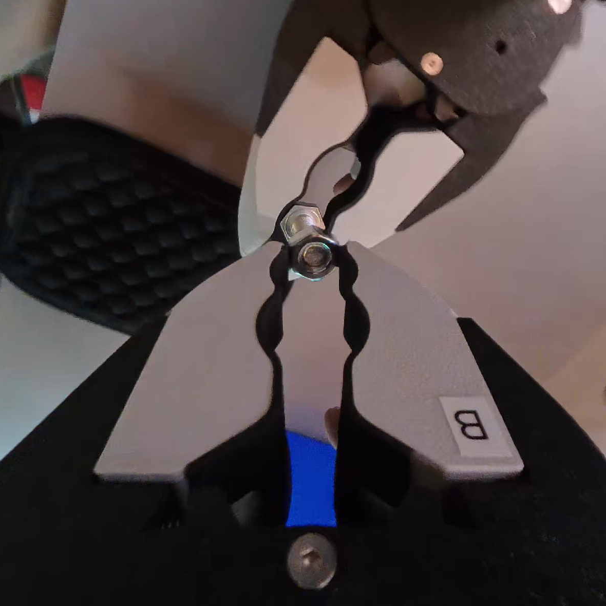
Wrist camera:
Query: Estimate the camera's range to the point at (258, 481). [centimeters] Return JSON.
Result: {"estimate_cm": 7.9}
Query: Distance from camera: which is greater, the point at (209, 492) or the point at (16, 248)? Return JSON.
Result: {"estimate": "point at (16, 248)"}
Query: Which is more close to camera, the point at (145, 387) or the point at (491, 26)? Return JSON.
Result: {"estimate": "point at (145, 387)"}
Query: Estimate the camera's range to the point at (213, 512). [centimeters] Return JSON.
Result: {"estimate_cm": 6.0}
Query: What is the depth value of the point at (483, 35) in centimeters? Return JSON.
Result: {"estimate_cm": 12.5}
